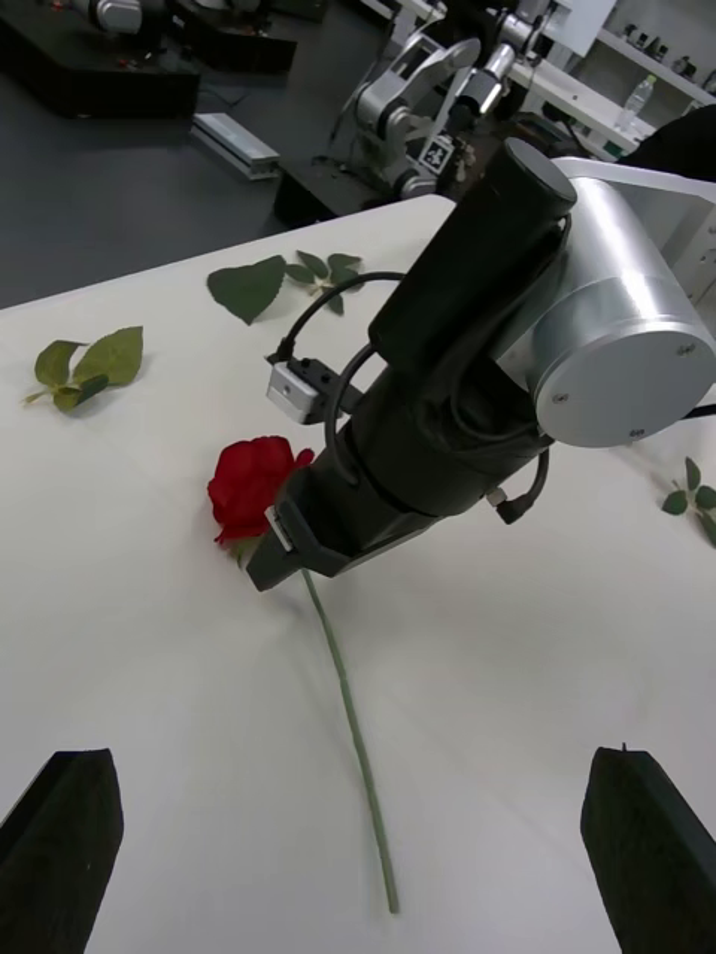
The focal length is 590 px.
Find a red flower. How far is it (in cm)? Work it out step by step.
Location: (242, 488)
Opposite edges: (222, 523), (279, 437)
Apparent size = sqrt((279 - 222)^2 + (523 - 437)^2) = 103 px
True size: about 7.3 cm
Distance = focal length * true size / apparent size = 590 * 7.3 / 103 = 41.8 cm
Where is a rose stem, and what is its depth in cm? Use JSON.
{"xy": [394, 905], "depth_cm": 32.5}
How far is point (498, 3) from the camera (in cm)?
188.0
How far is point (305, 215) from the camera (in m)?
2.319
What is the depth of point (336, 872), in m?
0.326
